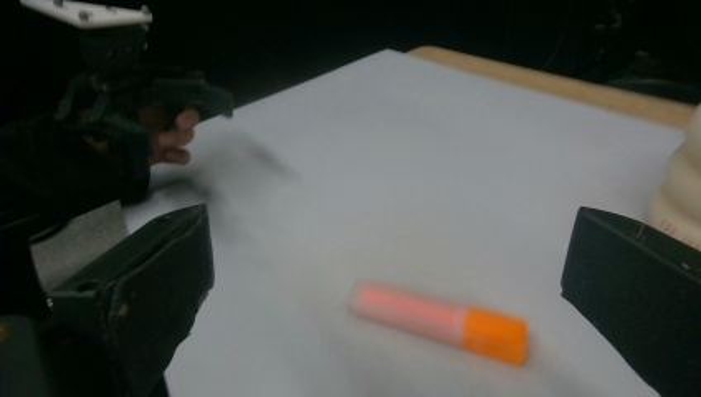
How much further away from here is the spot at [65, 177] than the spot at [143, 240]? Answer in a sentence. -> The gap is 0.291 m.
In this picture, how far from the camera is the highlighter at [438, 323]? Answer in a sentence. -> The camera is 0.224 m from the highlighter at [438, 323].
Depth-wise, how much farther is the spot at [556, 47] than the spot at [447, 106]? Answer in a sentence. -> It's 0.947 m farther away.
